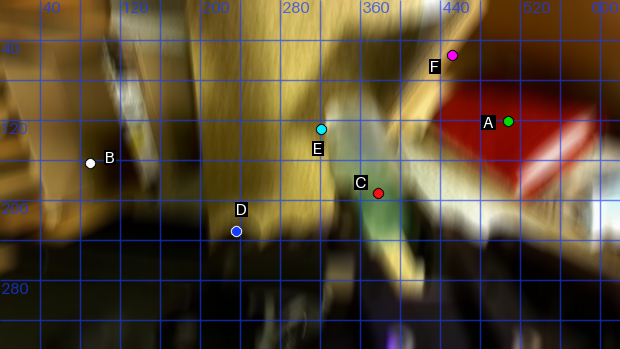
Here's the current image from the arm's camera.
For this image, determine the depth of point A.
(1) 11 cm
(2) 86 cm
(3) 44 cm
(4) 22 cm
3
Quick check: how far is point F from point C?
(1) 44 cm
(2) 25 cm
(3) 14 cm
1
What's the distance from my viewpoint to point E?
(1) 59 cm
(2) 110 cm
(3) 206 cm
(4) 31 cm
1
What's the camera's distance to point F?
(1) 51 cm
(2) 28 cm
1
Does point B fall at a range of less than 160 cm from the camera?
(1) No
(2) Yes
2
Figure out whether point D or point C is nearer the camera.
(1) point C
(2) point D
1
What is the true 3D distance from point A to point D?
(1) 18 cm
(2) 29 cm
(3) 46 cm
3
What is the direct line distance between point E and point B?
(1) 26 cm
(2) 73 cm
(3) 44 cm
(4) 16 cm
3
